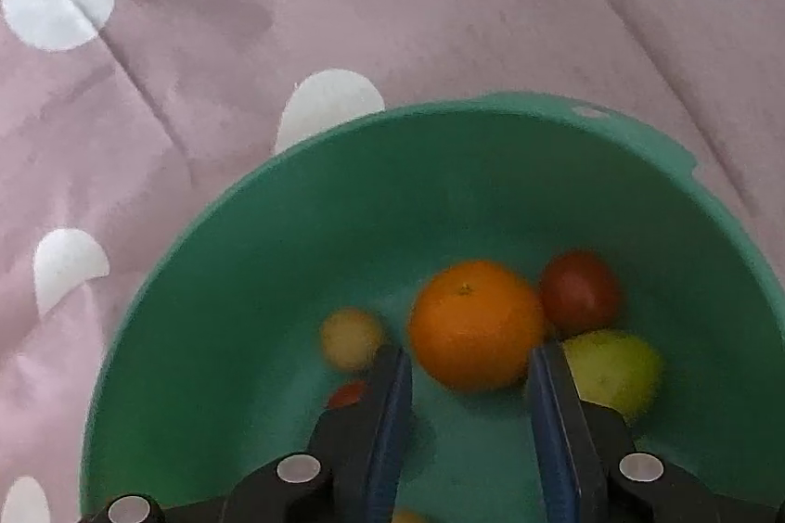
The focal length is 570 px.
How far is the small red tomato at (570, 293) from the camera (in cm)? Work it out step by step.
Physical size ≈ 2.6 cm
Edges: (541, 301), (618, 282)
Apparent size = sqrt((618 - 541)^2 + (301 - 282)^2) = 79 px
Depth = focal length * physical size / apparent size = 570 * 2.6 / 79 = 18.8 cm
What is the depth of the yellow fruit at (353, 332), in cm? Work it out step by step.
Physical size ≈ 2.4 cm
Edges: (333, 366), (366, 311)
Apparent size = sqrt((366 - 333)^2 + (366 - 311)^2) = 64 px
Depth = focal length * physical size / apparent size = 570 * 2.4 / 64 = 21.4 cm
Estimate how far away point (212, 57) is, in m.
0.29
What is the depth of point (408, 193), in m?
0.20
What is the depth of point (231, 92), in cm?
30.6
